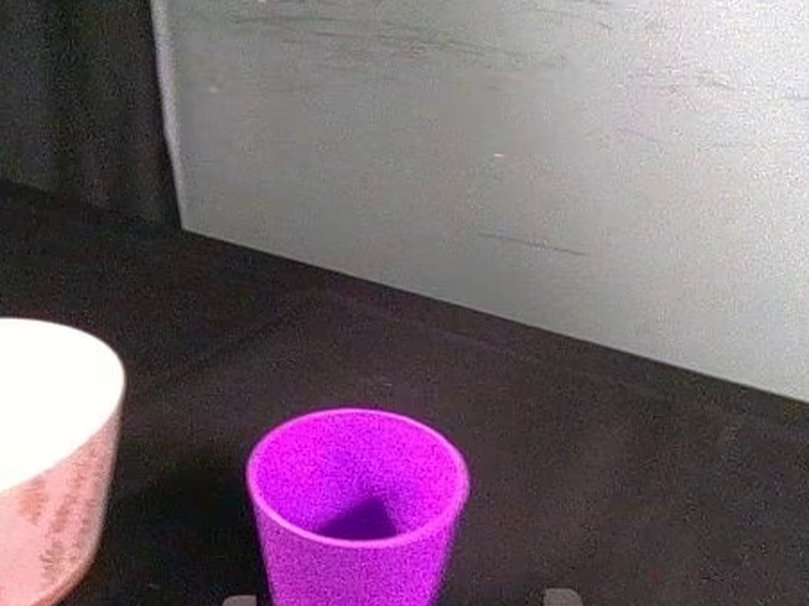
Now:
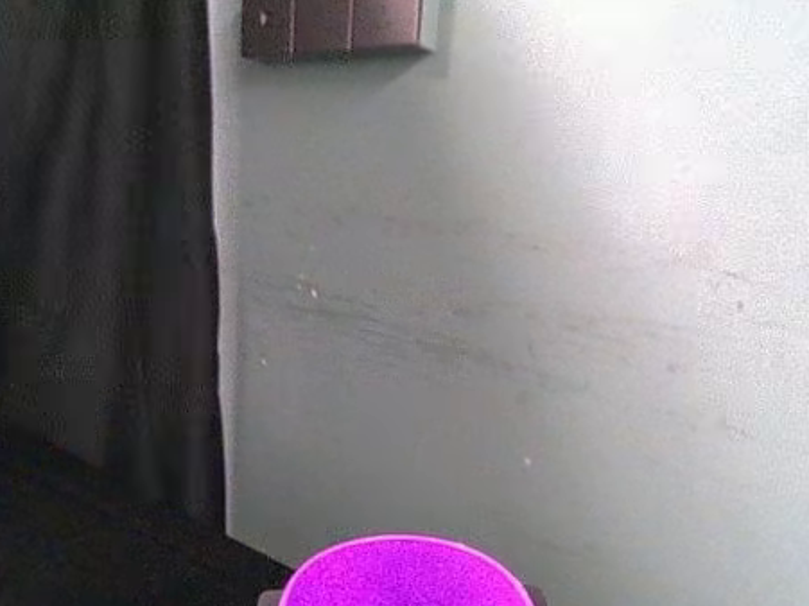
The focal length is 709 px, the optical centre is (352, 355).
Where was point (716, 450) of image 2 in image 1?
[697, 112]
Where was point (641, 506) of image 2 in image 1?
[616, 186]
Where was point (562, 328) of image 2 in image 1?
out of view
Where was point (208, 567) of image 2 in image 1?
[174, 256]
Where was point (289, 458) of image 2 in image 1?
[250, 195]
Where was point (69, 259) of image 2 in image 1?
out of view
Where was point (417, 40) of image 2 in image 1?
out of view
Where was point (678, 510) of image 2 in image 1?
[655, 183]
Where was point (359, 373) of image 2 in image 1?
[316, 86]
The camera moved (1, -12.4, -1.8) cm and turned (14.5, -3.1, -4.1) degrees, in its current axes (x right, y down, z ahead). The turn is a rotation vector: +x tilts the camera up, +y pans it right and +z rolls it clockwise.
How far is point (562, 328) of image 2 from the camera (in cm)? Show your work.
Same point in image 1: out of view, so can't triangulate
Estimated depth ≈ 73.5 cm
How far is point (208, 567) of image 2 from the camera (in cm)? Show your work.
Same point in image 1: (174, 256)
Lens distortion: small
With the camera's turn undone = (174, 256) rotated by (-14.5, 3.1, 4.1) degrees = (216, 425)
Parallax in y = 425 − 567 = -142 px
Pixels from centre = 425 − 355 = 70 px
Depth = (focal length × move down − pixels from centre × move ahead) ÷ parallax = (709 × (-12.4) − 70 × (-1.8)) ÷ (-142) = (-8791.6 − (-126)) ÷ (-142) = -8665.6 ÷ (-142) = 61.0 cm
